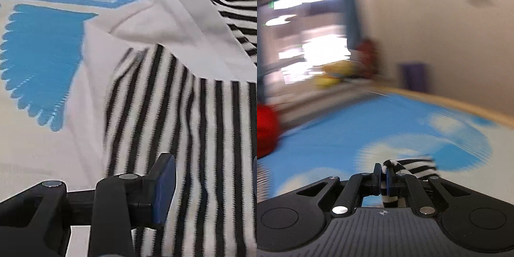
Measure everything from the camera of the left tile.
From the viewpoint of this photo, the surface at x=50, y=166 is 31.1 cm away.
The distance between the lens and the surface at x=118, y=0 is 40.1 cm.
The camera sees the surface at x=134, y=53 at a depth of 33.6 cm.
